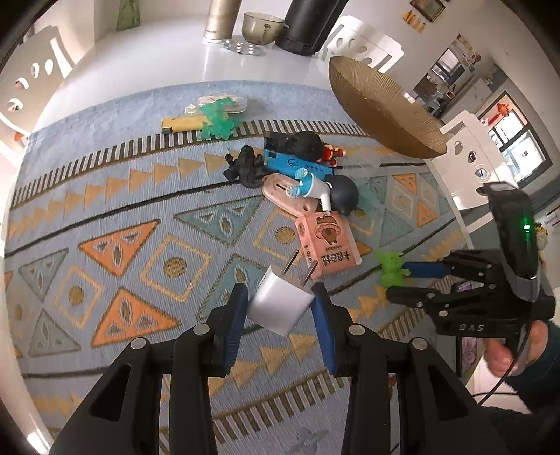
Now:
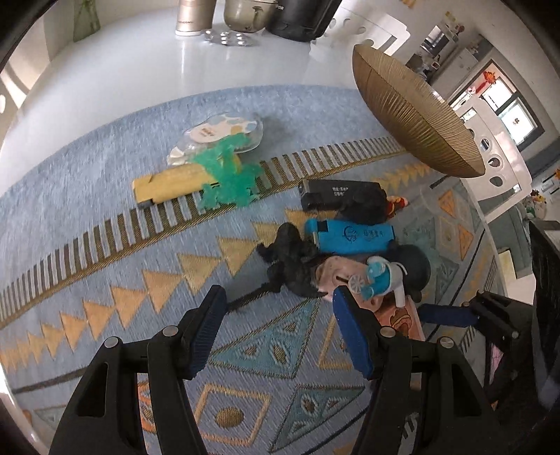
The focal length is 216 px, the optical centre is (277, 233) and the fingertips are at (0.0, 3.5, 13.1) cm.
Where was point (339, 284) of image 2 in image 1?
[278, 188]
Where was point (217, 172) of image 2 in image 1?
[212, 118]
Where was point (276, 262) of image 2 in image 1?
[235, 165]
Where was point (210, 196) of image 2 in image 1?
[205, 130]
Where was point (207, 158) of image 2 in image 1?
[207, 107]
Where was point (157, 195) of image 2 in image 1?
[175, 126]
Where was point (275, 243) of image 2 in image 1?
[238, 157]
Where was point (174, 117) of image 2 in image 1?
[193, 93]
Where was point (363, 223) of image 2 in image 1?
[305, 159]
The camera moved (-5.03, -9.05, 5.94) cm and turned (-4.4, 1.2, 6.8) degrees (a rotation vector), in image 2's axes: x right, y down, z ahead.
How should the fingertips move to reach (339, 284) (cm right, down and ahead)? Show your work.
Match in image 1: (278, 188)
Lens distortion: small
Corrected for the turn = (278, 188) rotated by (4.4, -1.2, -6.8) degrees = (267, 171)
Parallax in y = 171 − 284 = -113 px
Pixels from centre = 171 − 233 = -62 px
Depth = (focal length × move down − pixels from centre × move ahead) / parallax = (216 × (-9.05) − (-62) × 5.94) / (-113) = (-1954.8 − (-368.28)) / (-113) = -1586.52 / (-113) = 14.0 cm
Right of the camera ≈ 4.2 cm
Down from the camera ≈ 3.4 cm
From the fingertips = (right, down, depth) − fingertips = (4.2, 3.4, 14.0) − (0.0, 3.5, 13.1) = (4.2, -0.1, 0.9) cm
Is that point where the fingertips would close? maybe
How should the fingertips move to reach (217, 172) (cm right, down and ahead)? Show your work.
Match in image 1: (212, 118)
Lens distortion: too large to triangulate
Depth ≈ 12.5 cm
Right of the camera ≈ -3.7 cm
Down from the camera ≈ -3.8 cm
From the fingertips = (right, down, depth) − fingertips = (-3.7, -3.8, 12.5) − (0.0, 3.5, 13.1) = (-3.7, -7.3, -0.6) cm
Is that point where the fingertips would close? no
